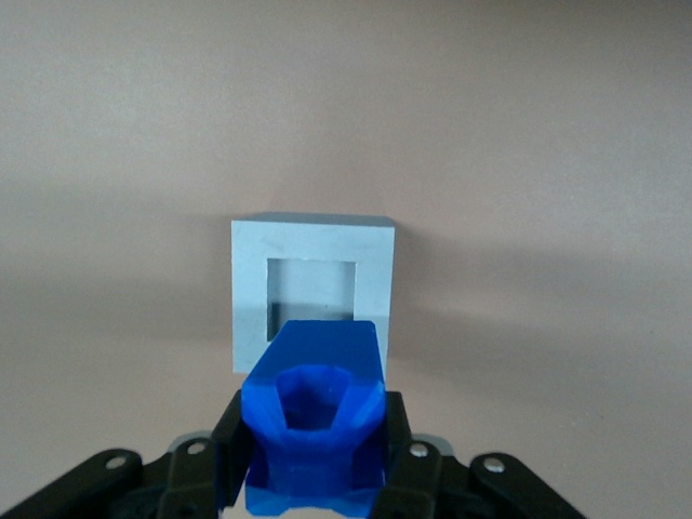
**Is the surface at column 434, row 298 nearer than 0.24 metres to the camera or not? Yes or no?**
No

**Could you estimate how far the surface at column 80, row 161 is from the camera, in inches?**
11.8 inches or so.

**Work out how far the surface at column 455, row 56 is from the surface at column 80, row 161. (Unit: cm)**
Somewhere around 27.8 centimetres.

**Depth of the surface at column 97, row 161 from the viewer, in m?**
Somewhere near 0.301 metres.

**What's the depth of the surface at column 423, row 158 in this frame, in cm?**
Somewhere near 29.7 centimetres.

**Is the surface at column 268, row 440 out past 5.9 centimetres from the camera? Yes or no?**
Yes

